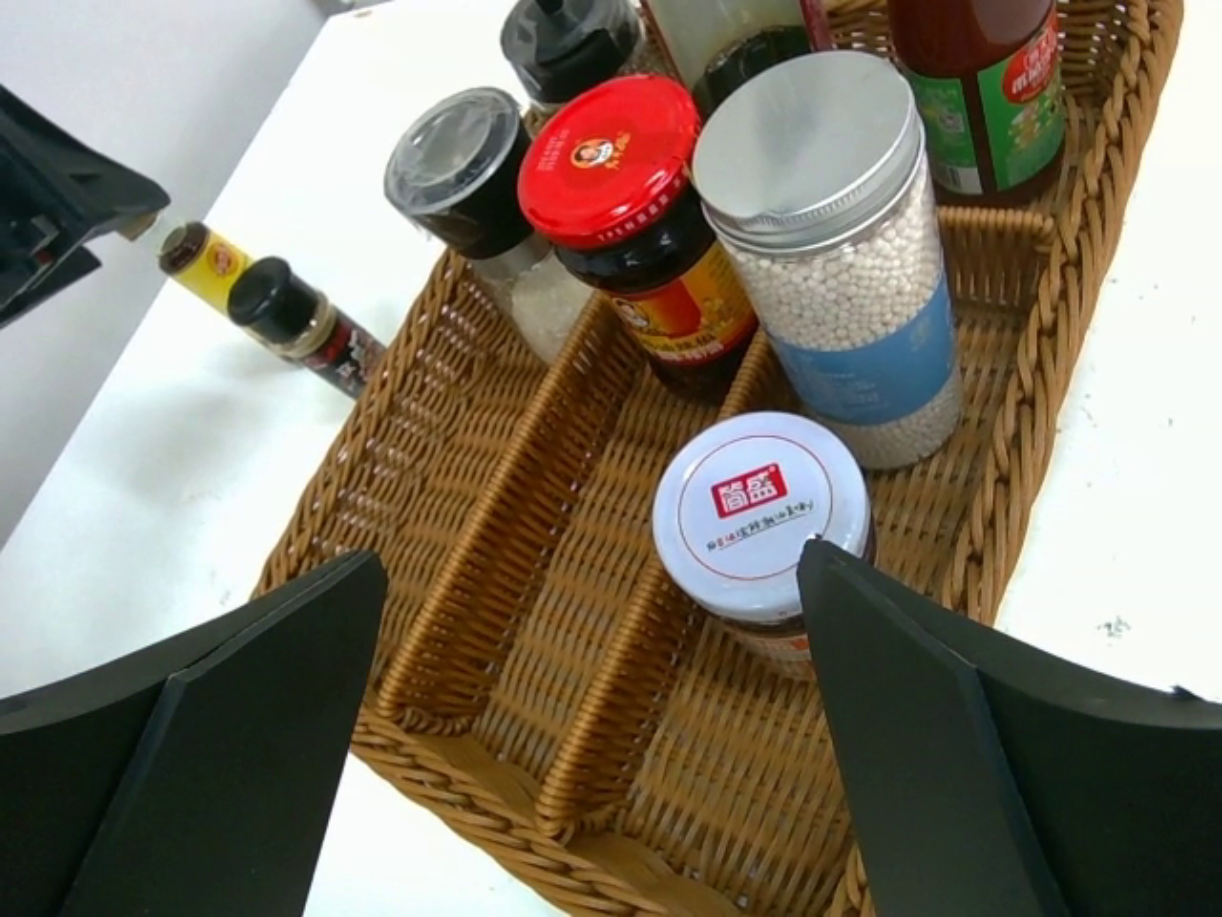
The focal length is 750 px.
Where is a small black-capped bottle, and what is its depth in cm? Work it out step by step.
Location: (273, 304)
Edges: (284, 356), (325, 299)
Apparent size = sqrt((325 - 284)^2 + (356 - 299)^2) = 70 px
Physical size ≈ 3.8 cm
Distance = focal length * physical size / apparent size = 750 * 3.8 / 70 = 40.7 cm
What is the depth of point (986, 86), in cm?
26.2
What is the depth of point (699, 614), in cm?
30.2
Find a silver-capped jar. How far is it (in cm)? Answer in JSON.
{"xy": [812, 172], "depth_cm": 18.4}
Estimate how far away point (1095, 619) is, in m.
0.254
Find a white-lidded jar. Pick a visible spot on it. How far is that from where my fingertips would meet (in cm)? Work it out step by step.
Where the fingertips would meet: pixel (589, 562), depth ≈ 14.9 cm
White-lidded jar: pixel (766, 482), depth ≈ 21.4 cm
Ahead = object depth - fingertip depth = 21.4 - 14.9 = 6.5 cm
Right of the fingertips ≈ 4.8 cm
Down from the fingertips ≈ -1.4 cm
Straight-line distance = sqrt(ahead^2 + right^2 + down^2) = sqrt(6.5^2 + 4.8^2 + (-1.4)^2) = 8.2 cm
